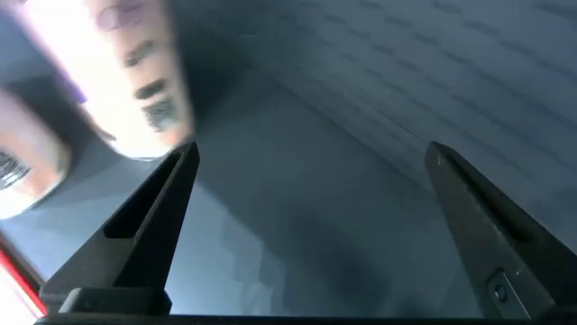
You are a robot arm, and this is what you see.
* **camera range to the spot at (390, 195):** 298 millimeters.
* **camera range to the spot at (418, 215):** 290 millimeters.
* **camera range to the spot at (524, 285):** 68 millimeters.
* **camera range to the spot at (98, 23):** 169 millimeters.
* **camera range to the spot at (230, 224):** 265 millimeters.
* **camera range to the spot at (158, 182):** 97 millimeters.
